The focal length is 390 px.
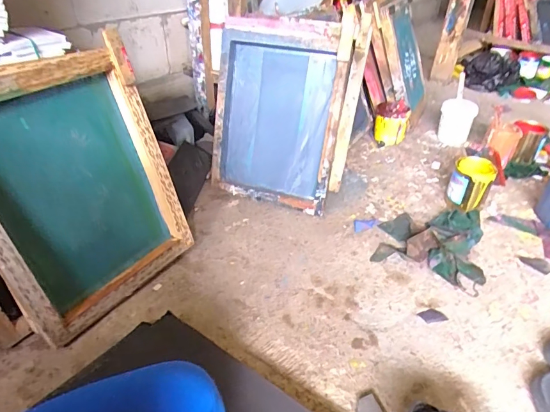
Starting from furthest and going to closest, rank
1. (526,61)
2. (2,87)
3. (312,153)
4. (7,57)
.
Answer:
1. (526,61)
2. (312,153)
3. (7,57)
4. (2,87)

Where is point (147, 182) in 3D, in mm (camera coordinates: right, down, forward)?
(-288, -53, 891)

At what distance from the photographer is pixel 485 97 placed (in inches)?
71.02

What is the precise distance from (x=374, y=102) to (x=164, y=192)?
937 millimetres

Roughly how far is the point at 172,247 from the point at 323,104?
1.730 feet

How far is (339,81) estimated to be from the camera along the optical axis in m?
0.966

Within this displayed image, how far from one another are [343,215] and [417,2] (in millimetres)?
1970

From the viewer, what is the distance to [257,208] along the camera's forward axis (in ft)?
3.677

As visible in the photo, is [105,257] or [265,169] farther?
[265,169]

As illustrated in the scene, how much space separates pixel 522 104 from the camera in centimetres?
173.7

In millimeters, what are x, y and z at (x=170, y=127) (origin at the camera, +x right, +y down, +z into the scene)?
(-334, -250, 1258)

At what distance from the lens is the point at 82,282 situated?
0.805 metres

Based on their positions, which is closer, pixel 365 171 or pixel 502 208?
pixel 502 208

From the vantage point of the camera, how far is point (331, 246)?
1.004 metres

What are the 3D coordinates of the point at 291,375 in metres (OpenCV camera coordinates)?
(0.031, 0.313, 0.729)

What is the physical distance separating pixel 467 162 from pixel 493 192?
0.622 ft

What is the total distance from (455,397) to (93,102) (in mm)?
856

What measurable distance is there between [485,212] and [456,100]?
51.7 cm

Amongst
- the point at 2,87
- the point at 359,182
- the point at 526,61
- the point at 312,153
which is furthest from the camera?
the point at 526,61

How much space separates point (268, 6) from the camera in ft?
4.471

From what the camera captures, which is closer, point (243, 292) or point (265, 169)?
point (243, 292)

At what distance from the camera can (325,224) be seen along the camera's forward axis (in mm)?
1075

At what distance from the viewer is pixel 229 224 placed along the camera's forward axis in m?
1.072
